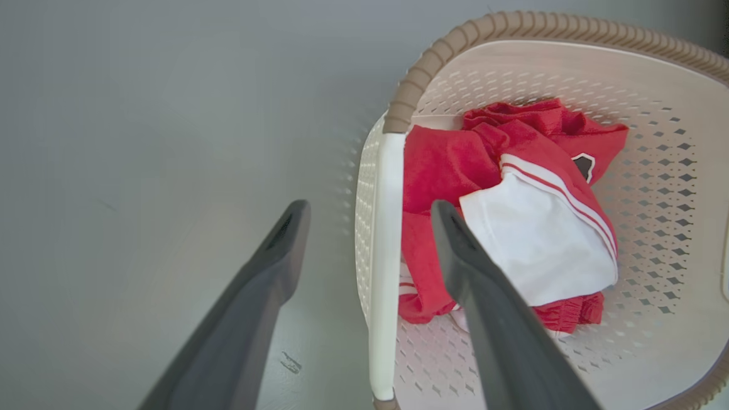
Less than 12 centimeters between the lens and the clothes at (523,228)? (yes/no)
no
Is the separation between the spot at pixel (122,273) and the camera under 60 centimeters? (yes/no)
yes
Is the spot at pixel (213,134) at less than 10 centimeters from the camera? (yes/no)
no
What is the distance between the camera and the spot at pixel (25,96)? Use cm. Leave out the unit.
19.0
